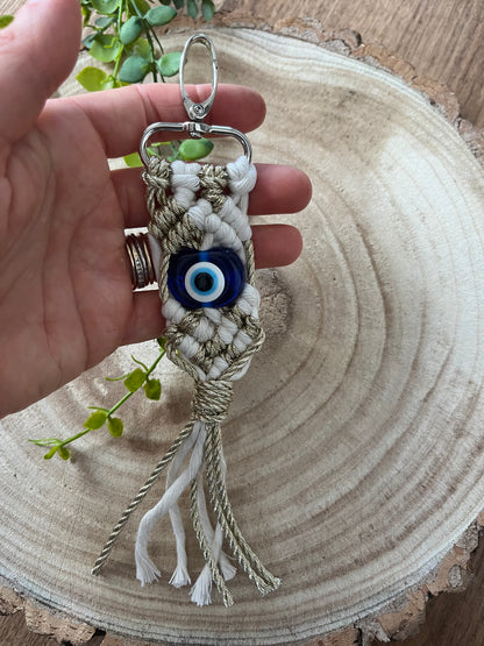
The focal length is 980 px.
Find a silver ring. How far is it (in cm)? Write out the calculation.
Position in the image: (140, 260)
Edges: (134, 233), (144, 286)
Size in the image = √((144 − 134)² + (286 − 233)²) = 54 px
Actual size ≈ 2.0 cm
Distance from the camera = focal length × actual size ÷ size in the image = 980 × 2.0 ÷ 54 = 36.3 cm
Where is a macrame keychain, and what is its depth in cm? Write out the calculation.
Position in the image: (200, 341)
Edges: (200, 34), (200, 602)
Size in the image = 602 − 34 = 568 px
Actual size ≈ 20.5 cm
Distance from the camera = focal length × actual size ÷ size in the image = 980 × 20.5 ÷ 568 = 35.4 cm
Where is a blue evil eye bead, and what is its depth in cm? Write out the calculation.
Position in the image: (206, 277)
Edges: (166, 279), (244, 275)
Size in the image = √((244 − 166)² + (279 − 275)²) = 78 px
Actual size ≈ 2.8 cm
Distance from the camera = focal length × actual size ÷ size in the image = 980 × 2.8 ÷ 78 = 35.2 cm
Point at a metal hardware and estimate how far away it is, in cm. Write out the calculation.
Position in the image: (194, 109)
Edges: (147, 165), (212, 42)
Size in the image = √((212 − 147)² + (165 − 42)²) = 139 px
Actual size ≈ 5.1 cm
Distance from the camera = focal length × actual size ÷ size in the image = 980 × 5.1 ÷ 139 = 36.0 cm
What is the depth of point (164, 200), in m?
0.348
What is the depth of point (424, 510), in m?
0.361
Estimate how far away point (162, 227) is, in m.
0.350
